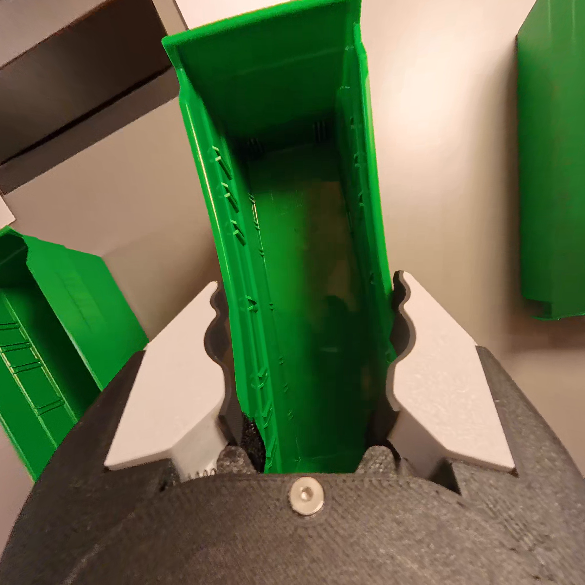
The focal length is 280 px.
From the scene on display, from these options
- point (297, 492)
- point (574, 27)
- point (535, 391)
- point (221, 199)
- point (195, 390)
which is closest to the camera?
point (297, 492)

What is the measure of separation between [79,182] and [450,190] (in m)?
0.42

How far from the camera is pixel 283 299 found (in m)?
0.22

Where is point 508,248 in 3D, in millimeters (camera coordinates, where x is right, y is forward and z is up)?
(227, 288, 45)

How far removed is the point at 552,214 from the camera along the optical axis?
235mm

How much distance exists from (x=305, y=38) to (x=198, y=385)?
177 millimetres

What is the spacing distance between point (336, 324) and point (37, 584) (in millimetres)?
193

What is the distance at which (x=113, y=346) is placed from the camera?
28.6cm

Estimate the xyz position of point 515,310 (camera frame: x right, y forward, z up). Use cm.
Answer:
(23.6, 28.7, -2.1)

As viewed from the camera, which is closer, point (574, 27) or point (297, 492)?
point (297, 492)

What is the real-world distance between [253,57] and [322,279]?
0.14 m

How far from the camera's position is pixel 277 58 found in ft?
0.53

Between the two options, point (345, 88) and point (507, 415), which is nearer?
point (507, 415)

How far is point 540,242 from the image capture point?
253mm

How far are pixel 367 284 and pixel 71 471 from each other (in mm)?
154

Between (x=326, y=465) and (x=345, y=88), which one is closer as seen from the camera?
(x=345, y=88)

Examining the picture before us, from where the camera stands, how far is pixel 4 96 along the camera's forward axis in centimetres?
36.5

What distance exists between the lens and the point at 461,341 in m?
0.09

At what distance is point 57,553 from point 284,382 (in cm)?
17.7

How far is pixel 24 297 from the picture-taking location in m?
0.33

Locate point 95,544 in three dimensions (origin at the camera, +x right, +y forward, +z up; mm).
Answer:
(-33, 47, -42)

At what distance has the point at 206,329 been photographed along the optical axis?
97 mm

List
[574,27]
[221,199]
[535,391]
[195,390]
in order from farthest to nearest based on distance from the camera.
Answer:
[535,391] → [574,27] → [221,199] → [195,390]
